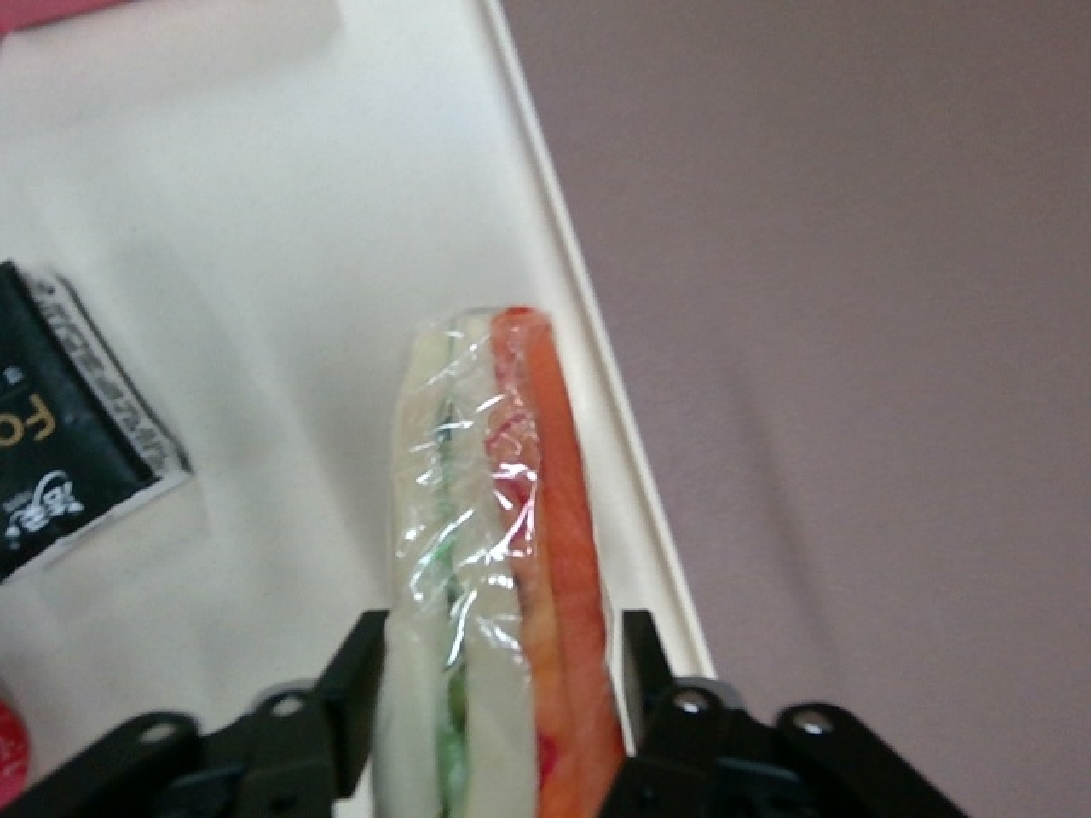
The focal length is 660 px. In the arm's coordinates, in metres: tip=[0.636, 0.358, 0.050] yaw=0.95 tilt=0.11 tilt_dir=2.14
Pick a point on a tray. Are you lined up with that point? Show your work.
Tray: pixel (266, 188)
Where the gripper would land: (511, 635)
Error right in the image ≈ -0.075 m
Error up in the image ≈ 0.122 m
Image right, in the arm's axes = (cos(yaw), sin(yaw)) = (cos(0.95), sin(0.95)) = (0.582, 0.813)
Image up, in the arm's axes = (-sin(yaw), cos(yaw)) = (-0.813, 0.582)
Move = error right * image right + error up * image up = -0.075 * (0.582, 0.813) + 0.122 * (-0.813, 0.582) = (-0.143, 0.010) m
New position = tip + move = (0.636, 0.358) + (-0.143, 0.010) = (0.493, 0.368) m
Length of the move = sqrt((-0.143)^2 + 0.010^2) = 0.143 m
Lined up (within 0.02 m)? 0.143 >= 0.02, so no
